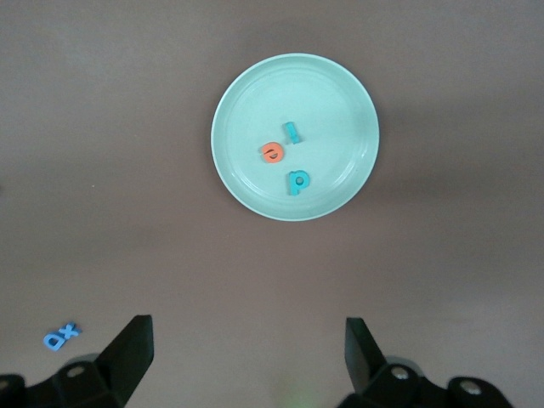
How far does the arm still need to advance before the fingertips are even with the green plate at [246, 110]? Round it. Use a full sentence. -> Along the tool axis, the green plate at [246, 110] sits beyond the tool tip by 10 inches.
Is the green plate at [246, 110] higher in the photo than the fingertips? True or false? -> True.
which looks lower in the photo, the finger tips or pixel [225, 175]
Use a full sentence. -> The finger tips are lower in the photo.
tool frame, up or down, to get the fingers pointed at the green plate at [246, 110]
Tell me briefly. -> Go up.
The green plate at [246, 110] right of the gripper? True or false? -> false
